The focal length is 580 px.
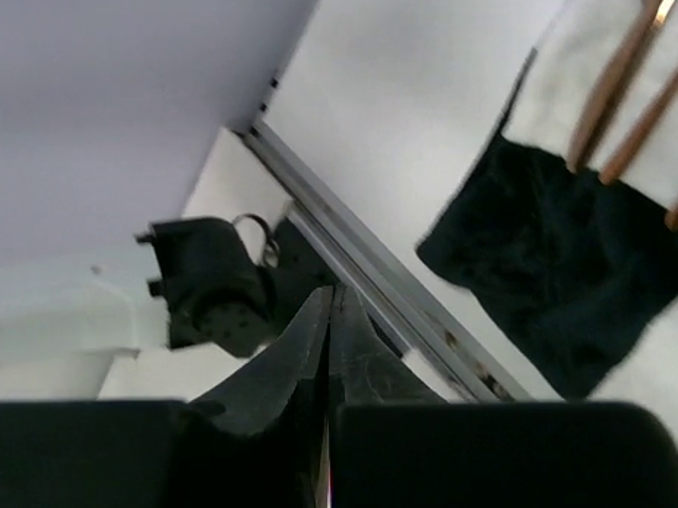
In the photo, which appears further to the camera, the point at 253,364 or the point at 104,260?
the point at 104,260

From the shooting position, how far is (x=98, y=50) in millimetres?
561

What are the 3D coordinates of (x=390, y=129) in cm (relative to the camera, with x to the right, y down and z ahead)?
(4.1, -10.0, 45.7)

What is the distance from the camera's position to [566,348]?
303 millimetres

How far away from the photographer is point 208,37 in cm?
60.1

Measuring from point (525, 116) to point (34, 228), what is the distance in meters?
0.538

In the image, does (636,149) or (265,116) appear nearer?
(636,149)

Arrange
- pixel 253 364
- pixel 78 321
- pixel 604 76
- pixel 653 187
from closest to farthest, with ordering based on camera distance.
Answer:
pixel 253 364
pixel 653 187
pixel 604 76
pixel 78 321

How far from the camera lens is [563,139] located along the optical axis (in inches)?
12.81

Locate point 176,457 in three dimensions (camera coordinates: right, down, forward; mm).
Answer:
(-9, 11, 33)

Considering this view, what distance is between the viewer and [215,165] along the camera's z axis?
26.30 inches

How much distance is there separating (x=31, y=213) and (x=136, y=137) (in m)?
0.138

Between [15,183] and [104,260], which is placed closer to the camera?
[104,260]

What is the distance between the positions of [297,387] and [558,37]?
0.307 m

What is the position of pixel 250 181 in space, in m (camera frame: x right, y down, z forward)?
(-0.093, -0.077, 0.609)

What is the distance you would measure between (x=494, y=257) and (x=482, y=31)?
168mm

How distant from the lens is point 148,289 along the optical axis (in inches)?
14.39

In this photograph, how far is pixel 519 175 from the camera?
343 millimetres

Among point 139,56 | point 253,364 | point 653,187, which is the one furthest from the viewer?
point 139,56

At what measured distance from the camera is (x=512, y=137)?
34.4 cm

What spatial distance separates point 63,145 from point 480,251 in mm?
461

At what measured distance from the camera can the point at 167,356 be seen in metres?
0.689
